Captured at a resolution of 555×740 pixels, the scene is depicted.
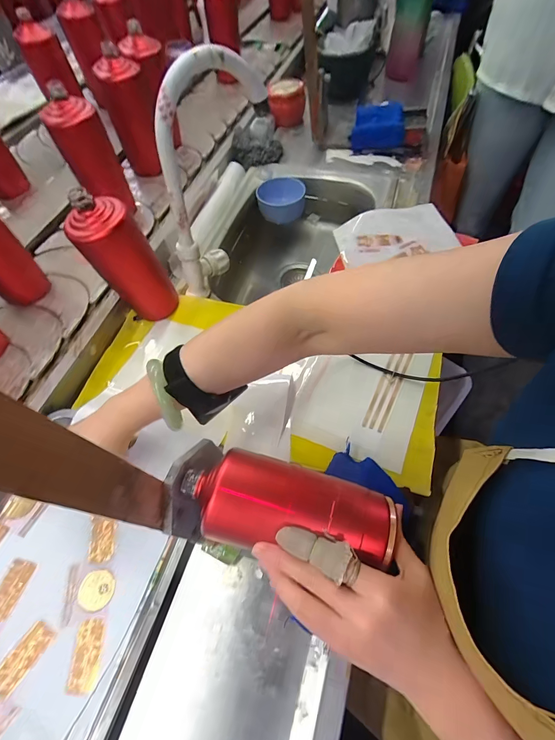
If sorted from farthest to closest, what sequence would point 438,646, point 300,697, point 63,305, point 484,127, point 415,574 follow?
point 484,127 > point 63,305 > point 300,697 > point 415,574 > point 438,646

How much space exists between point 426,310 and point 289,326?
0.357 ft

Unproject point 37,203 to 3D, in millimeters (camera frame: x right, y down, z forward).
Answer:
(-521, -357, 777)

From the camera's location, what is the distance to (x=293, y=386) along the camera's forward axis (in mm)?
476

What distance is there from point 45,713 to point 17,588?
12.6 cm

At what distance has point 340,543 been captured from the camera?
0.251m

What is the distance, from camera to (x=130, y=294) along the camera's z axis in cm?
51.6

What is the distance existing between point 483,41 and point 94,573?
170.0 centimetres

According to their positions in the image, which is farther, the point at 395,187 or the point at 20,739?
the point at 395,187

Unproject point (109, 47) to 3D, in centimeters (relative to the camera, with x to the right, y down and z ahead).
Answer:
(-29.0, -56.1, 63.8)

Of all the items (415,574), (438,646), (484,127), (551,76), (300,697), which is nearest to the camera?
(438,646)

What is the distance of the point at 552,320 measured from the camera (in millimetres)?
175

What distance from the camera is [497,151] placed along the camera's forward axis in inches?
35.07

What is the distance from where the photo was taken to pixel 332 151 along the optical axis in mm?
852

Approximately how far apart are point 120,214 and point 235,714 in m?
0.576

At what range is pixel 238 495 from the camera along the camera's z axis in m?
0.282

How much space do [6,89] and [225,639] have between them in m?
1.530

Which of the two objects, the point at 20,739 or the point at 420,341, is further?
the point at 20,739

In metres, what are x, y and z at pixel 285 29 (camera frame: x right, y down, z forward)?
(0.039, -1.178, 1.231)

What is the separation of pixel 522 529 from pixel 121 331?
1.930ft

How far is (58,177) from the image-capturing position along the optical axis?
77.3 centimetres

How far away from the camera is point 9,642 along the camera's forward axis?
339 millimetres

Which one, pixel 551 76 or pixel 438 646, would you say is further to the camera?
pixel 551 76
